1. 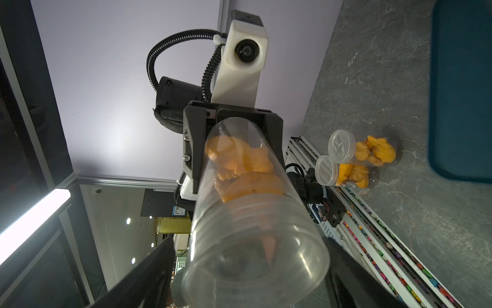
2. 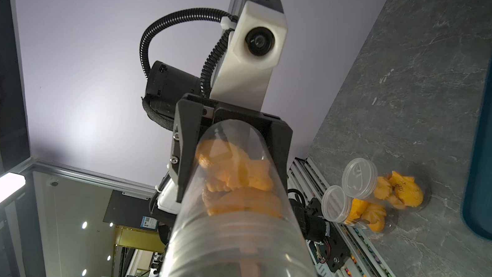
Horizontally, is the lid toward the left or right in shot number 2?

right

